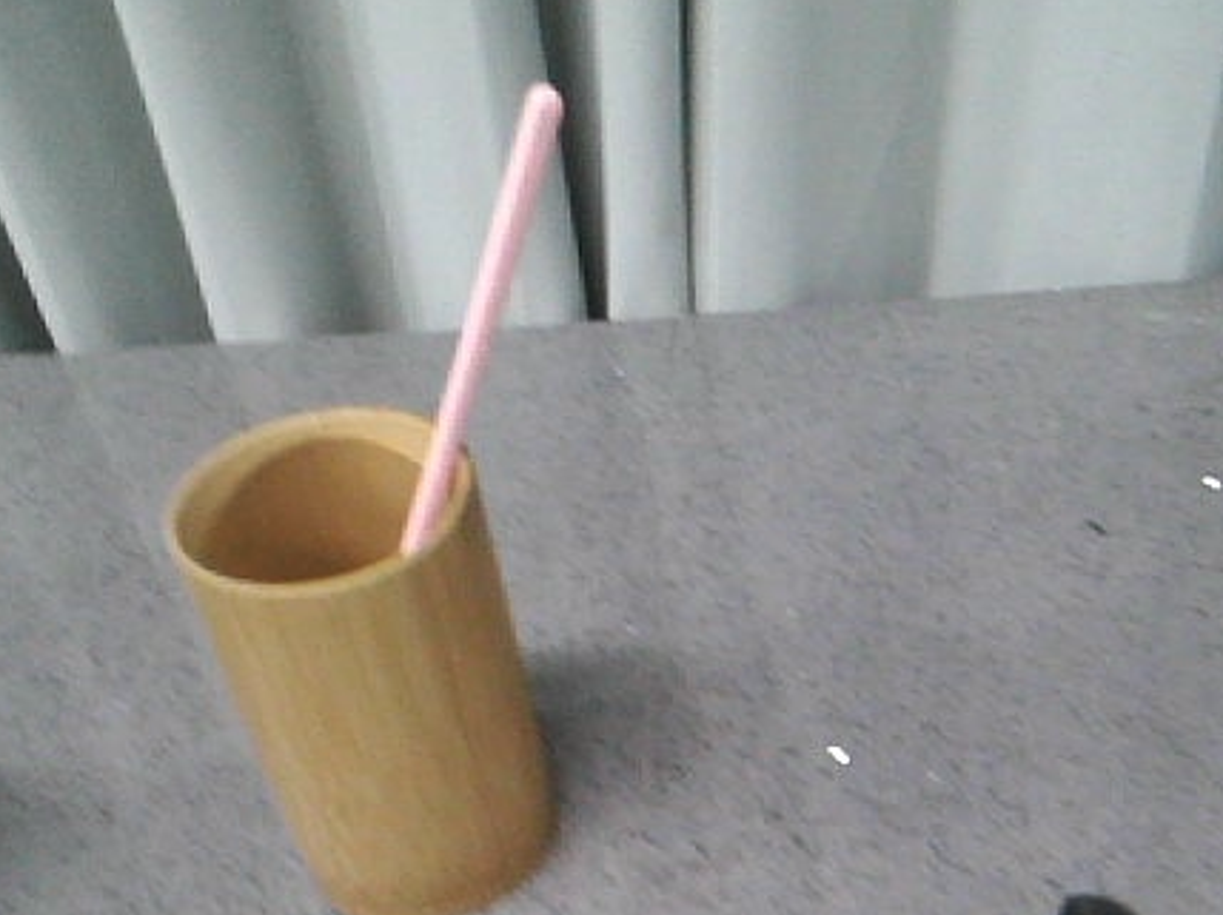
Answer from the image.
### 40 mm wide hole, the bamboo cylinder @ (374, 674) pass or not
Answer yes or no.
No

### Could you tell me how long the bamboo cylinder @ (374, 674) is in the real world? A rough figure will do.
Approximately 150 mm

